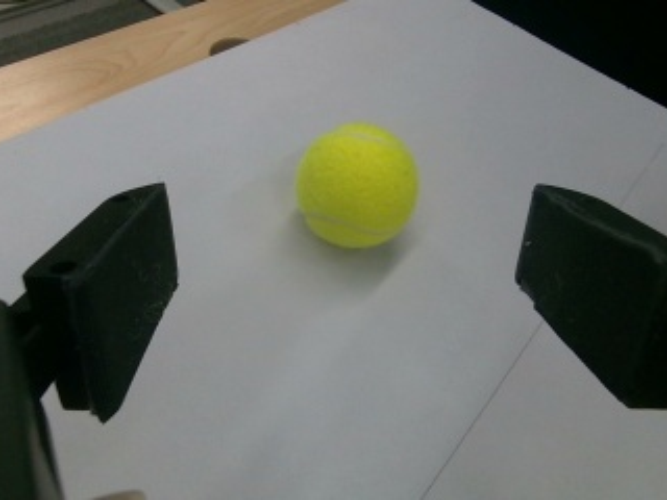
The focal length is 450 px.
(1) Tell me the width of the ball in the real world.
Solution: 6.2 cm
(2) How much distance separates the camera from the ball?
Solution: 21.7 cm
